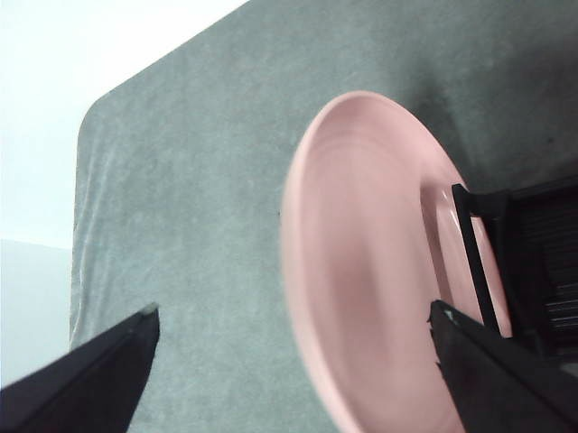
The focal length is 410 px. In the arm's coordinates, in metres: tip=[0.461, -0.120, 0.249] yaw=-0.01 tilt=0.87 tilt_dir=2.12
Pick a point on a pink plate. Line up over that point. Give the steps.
Pink plate: pixel (378, 290)
Spot straight below the gripper: (423, 338)
Error right in the image ≈ -0.014 m
Error up in the image ≈ 0.025 m
Image right, in the arm's axes = (cos(yaw), sin(yaw)) = (cos(-0.01), sin(-0.01)) = (1.000, -0.010)
Image up, in the arm's axes = (-sin(yaw), cos(yaw)) = (0.010, 1.000)
Move = error right × image right + error up × image up = -0.014 × (1.000, -0.010) + 0.025 × (0.010, 1.000) = (-0.014, 0.025) m
Target = tip + move = (0.461, -0.120) + (-0.014, 0.025) = (0.447, -0.095) m
Distance to move = √((-0.014)² + 0.025²) = 0.029 m
Already lined up (within 0.02 m)? 0.029 ≥ 0.02, so no
